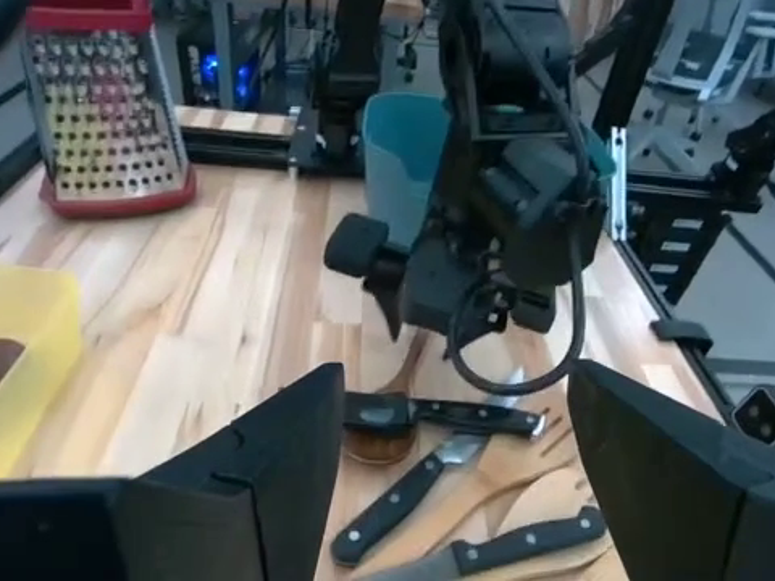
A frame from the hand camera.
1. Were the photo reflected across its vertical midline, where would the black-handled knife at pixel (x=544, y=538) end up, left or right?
Left.
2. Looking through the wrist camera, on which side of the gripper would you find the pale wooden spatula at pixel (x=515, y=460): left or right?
Right.
